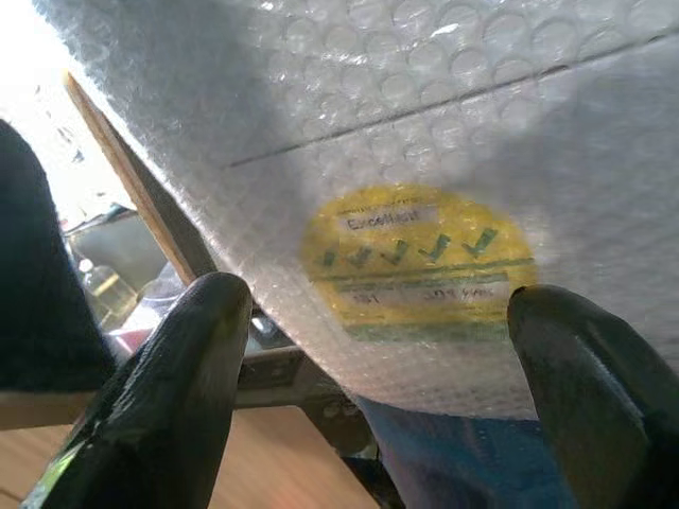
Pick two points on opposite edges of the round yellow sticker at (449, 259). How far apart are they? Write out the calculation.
Real size ≈ 8.0 cm
Edge pixels: (303, 264), (533, 257)
Size in the image = √((533 - 303)² + (264 - 257)²) = 230 px
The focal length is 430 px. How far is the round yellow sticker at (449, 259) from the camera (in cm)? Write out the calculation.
Distance = focal length × real size / size in the image = 430 × 8.0 / 230 = 15.0 cm
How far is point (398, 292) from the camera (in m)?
0.159
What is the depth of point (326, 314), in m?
0.185
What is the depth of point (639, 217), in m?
0.115
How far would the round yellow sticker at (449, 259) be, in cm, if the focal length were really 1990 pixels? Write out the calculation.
Distance = focal length × real size / size in the image = 1990 × 8.0 / 230 = 69.2 cm
